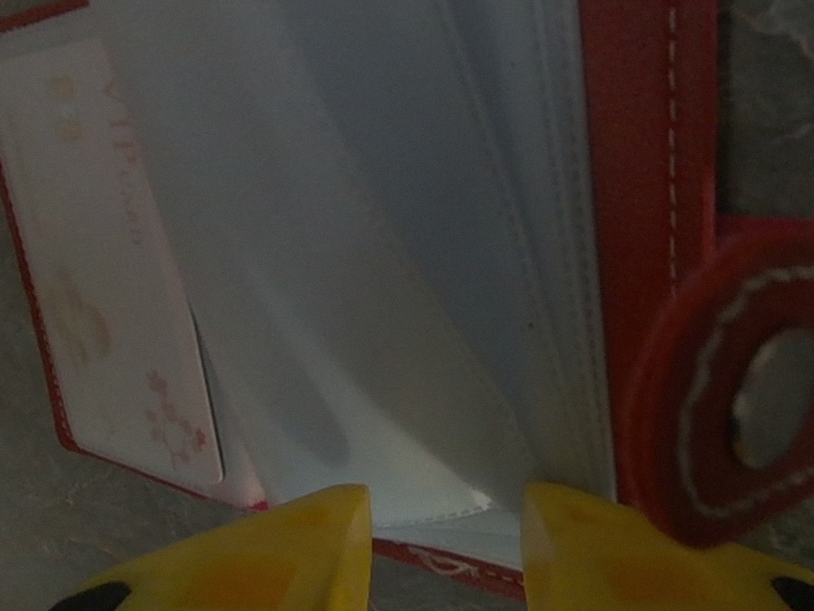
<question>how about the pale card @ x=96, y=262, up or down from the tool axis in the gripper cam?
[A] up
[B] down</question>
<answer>A</answer>
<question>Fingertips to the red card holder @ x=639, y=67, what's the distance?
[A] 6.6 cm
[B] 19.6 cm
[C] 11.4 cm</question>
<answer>A</answer>
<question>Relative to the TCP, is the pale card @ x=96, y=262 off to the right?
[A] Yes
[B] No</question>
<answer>B</answer>
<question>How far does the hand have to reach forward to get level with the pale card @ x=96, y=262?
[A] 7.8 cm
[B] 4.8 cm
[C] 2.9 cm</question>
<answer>B</answer>
